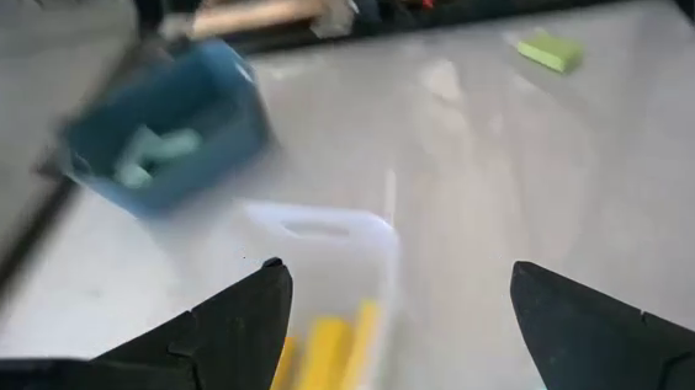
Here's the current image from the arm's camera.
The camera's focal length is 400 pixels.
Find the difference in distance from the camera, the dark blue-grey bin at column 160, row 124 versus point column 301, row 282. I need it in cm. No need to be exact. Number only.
17
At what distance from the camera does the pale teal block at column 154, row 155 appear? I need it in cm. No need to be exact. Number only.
48
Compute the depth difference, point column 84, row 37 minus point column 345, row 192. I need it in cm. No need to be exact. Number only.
281
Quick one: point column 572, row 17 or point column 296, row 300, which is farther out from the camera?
point column 572, row 17
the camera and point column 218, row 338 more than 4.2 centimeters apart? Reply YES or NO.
YES
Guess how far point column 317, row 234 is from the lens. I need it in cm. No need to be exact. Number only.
31
